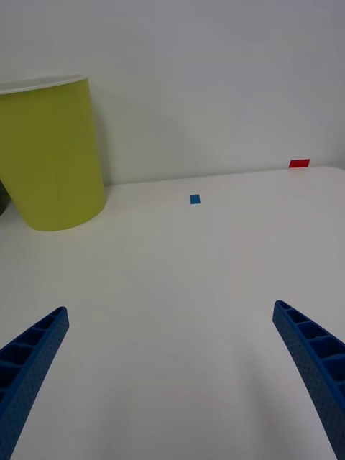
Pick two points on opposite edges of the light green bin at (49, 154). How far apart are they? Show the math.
True size ≈ 28.2 cm
Edges: (37, 80), (58, 230)
Size in the image = √((58 − 37)² + (230 − 80)²) = 151 px
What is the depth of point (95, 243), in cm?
45.9
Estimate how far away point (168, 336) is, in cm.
30.4
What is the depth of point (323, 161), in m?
0.635
